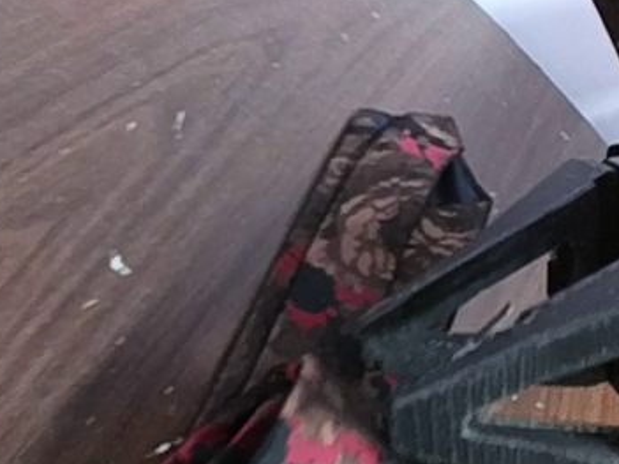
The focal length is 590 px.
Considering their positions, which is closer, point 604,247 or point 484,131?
point 604,247

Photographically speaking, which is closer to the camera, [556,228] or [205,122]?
[556,228]

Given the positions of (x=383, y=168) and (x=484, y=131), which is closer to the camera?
(x=383, y=168)

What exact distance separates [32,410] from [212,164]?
4.27 inches

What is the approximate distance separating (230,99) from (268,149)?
0.086 feet

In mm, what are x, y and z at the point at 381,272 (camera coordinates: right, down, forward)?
(26, 15, 214)

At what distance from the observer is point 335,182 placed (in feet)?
0.776

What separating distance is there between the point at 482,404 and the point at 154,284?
0.107 meters

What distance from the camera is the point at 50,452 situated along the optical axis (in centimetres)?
13.4

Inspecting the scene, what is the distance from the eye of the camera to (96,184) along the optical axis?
0.181 meters

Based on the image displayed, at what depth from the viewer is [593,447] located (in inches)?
4.43

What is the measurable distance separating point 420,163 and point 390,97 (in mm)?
58

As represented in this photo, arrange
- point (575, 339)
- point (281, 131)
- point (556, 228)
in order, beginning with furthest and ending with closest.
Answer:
point (281, 131) > point (556, 228) > point (575, 339)

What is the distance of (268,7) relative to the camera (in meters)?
0.283

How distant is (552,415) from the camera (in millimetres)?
248

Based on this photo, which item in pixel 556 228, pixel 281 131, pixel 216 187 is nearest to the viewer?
pixel 556 228

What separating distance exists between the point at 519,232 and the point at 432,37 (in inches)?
10.19

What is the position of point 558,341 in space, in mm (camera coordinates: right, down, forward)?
(46, 20, 101)

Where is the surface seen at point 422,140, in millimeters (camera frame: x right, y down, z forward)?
(52, -43, 271)

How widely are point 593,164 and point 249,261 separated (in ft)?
0.373

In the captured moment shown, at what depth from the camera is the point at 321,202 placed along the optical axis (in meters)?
0.227

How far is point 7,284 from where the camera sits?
150 millimetres

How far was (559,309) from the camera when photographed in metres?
0.105
